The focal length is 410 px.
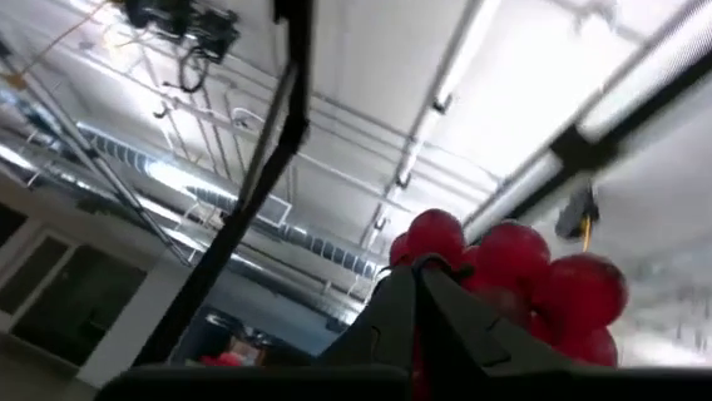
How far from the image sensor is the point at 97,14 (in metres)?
3.02

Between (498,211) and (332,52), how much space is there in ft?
4.88

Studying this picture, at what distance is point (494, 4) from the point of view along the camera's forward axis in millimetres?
1818

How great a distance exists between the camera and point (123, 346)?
6.03 meters

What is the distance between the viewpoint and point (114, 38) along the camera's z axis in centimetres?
319.2

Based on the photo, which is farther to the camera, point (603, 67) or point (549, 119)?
point (549, 119)

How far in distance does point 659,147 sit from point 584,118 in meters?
1.27

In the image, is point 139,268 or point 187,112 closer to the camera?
point 187,112

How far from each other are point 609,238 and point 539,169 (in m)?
1.88

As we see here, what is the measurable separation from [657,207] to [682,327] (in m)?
1.64

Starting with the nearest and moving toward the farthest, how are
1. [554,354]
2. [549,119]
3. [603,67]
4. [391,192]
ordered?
[554,354], [603,67], [549,119], [391,192]

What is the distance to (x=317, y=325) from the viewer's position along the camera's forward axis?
5.84m

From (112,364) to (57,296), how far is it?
1.39 meters

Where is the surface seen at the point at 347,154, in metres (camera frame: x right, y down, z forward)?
(-0.063, -0.375, 3.359)

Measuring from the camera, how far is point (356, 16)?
224.2cm

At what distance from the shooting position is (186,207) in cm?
510.6

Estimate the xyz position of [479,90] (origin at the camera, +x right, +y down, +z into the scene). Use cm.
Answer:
(69.3, -61.3, 225.6)

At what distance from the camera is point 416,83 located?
7.990ft

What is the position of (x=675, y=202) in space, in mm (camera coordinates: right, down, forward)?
(1871, 10, 2279)

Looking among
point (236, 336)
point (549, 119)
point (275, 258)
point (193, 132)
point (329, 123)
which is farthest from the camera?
point (236, 336)

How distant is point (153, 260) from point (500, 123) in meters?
6.19

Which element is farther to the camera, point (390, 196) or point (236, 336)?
point (236, 336)

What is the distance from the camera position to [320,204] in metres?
4.20
